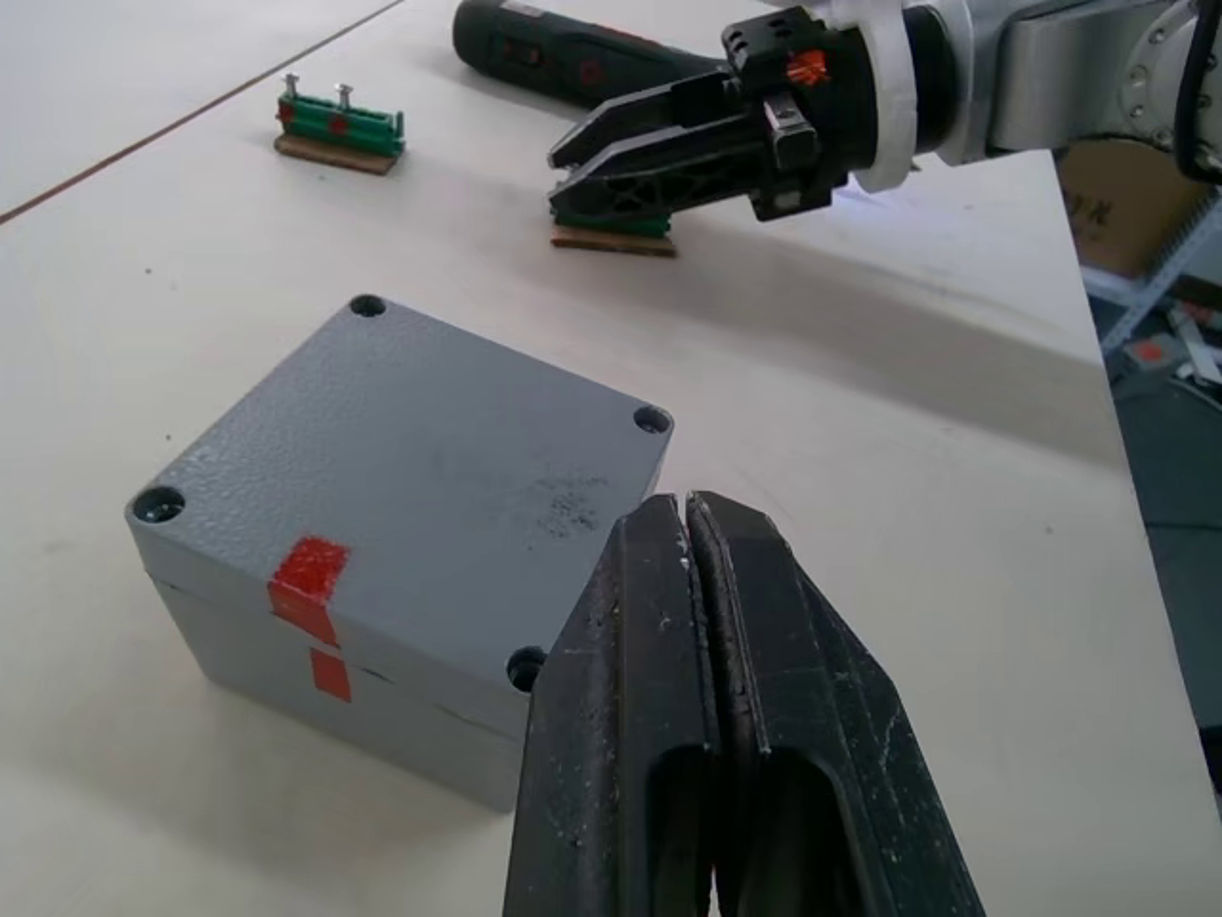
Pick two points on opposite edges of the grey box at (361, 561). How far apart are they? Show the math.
Real size ≈ 8.7 cm
Opposite edges: (295, 713), (461, 334)
Size in pixels = sqrt((461 - 295)^2 + (713 - 334)^2) = 414 px
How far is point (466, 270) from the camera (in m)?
0.27
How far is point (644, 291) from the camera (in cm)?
28.5
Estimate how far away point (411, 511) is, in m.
0.13
